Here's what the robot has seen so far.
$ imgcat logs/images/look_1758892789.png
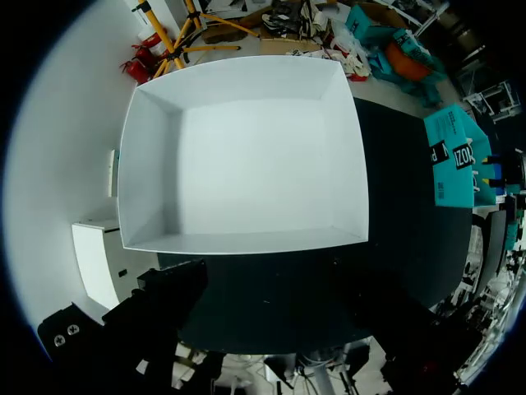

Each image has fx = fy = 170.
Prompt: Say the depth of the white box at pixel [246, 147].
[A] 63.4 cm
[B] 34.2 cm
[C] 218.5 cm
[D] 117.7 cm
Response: B

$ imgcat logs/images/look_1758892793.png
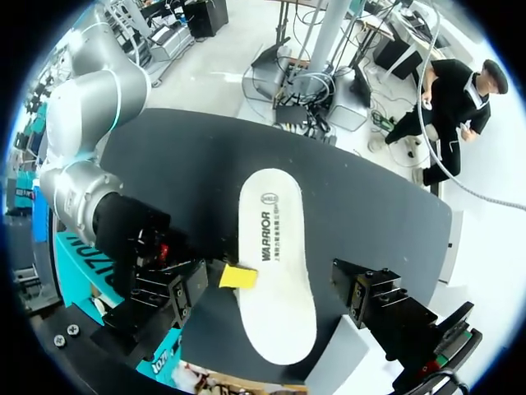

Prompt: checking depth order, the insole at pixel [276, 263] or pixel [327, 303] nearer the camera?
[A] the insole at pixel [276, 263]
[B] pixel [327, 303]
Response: A

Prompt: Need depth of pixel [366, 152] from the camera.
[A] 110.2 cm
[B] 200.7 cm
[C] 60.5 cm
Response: A

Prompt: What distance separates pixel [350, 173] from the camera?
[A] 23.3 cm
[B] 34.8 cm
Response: B

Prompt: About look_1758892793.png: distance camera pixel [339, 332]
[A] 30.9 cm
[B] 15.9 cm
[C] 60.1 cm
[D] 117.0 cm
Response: A

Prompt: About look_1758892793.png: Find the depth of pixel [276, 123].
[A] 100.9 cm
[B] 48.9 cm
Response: A

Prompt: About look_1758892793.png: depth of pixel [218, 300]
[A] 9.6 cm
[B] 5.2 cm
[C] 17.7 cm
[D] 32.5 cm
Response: D

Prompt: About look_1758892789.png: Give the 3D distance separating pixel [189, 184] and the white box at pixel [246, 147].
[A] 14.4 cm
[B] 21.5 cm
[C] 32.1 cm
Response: A

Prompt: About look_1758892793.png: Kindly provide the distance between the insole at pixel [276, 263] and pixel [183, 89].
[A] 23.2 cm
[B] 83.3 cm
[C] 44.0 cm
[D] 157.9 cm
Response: D

